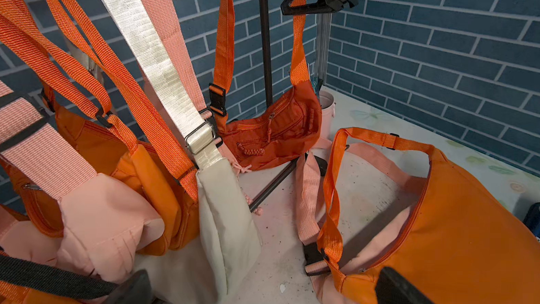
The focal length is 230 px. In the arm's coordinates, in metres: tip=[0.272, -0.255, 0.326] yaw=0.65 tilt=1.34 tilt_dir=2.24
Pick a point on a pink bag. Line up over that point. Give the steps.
Pink bag: at (387, 240)
Where the gripper would land: below the image
Error right in the image ≈ 0.170 m
Error up in the image ≈ 0.133 m
Image right, in the arm's axes = (cos(yaw), sin(yaw)) = (cos(0.65), sin(0.65)) = (0.796, 0.605)
Image up, in the arm's axes = (-sin(yaw), cos(yaw)) = (-0.605, 0.796)
Move = error right · image right + error up · image up = 0.170 · (0.796, 0.605) + 0.133 · (-0.605, 0.796) = (0.055, 0.209) m
New position = tip + move = (0.272, -0.255) + (0.055, 0.209) = (0.327, -0.046) m
Distance to move = √(0.055² + 0.209²) = 0.216 m
Lined up before moving (within 0.02 m)? 0.216 ≥ 0.02, so no
